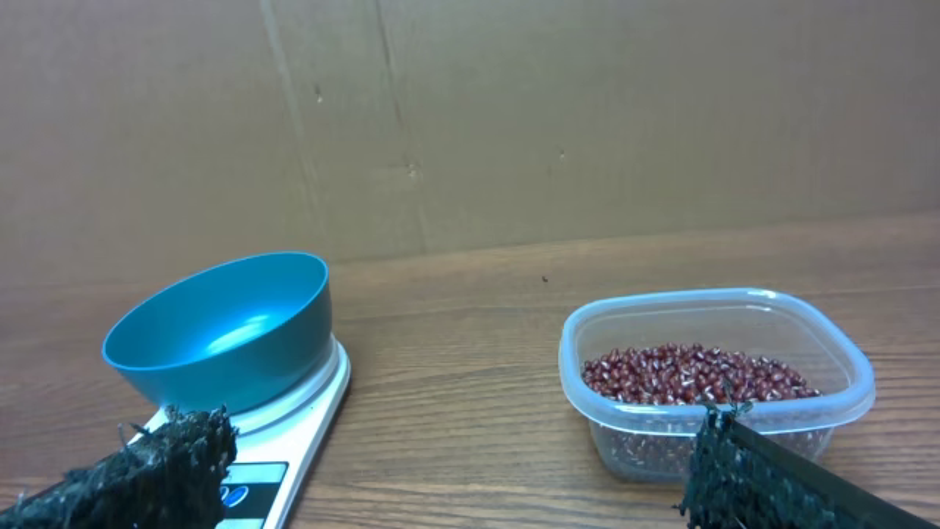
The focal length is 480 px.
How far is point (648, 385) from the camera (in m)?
0.302
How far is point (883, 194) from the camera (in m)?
0.549
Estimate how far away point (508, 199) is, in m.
0.612
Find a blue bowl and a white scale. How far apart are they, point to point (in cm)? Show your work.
Blue bowl: pixel (216, 313), depth ~ 43.5 cm
White scale: pixel (282, 426), depth ~ 34.7 cm
Gap across the image ~ 12.0 cm
Depth gap = 43.5 - 34.7 = 8.8 cm
Straight-line distance = sqrt(gap across the image**2 + depth gap**2) = sqrt(12.0**2 + 8.8**2) = 14.9 cm
